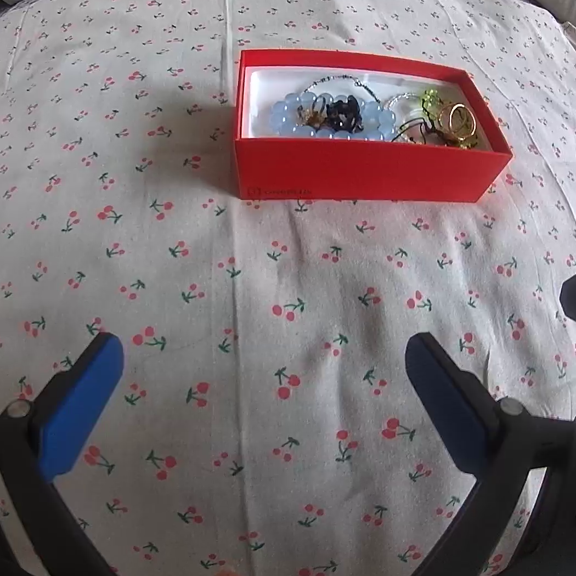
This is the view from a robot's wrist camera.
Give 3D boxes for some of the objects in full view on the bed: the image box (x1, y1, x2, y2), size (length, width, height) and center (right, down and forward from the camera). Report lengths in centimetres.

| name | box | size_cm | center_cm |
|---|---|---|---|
| red box | [234, 49, 512, 202] | [18.2, 10.2, 4.4] | [5.9, -11.1, 20.5] |

